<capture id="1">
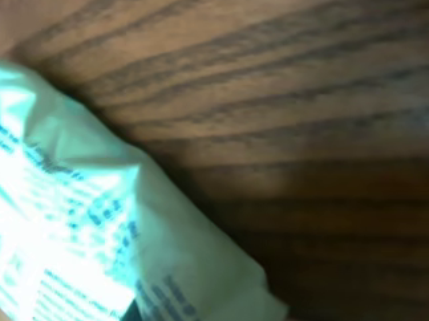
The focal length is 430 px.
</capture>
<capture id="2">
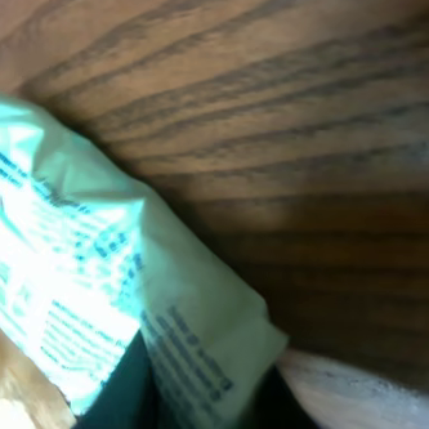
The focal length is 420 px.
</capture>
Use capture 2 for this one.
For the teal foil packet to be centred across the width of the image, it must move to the right.
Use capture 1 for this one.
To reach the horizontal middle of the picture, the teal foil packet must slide right.
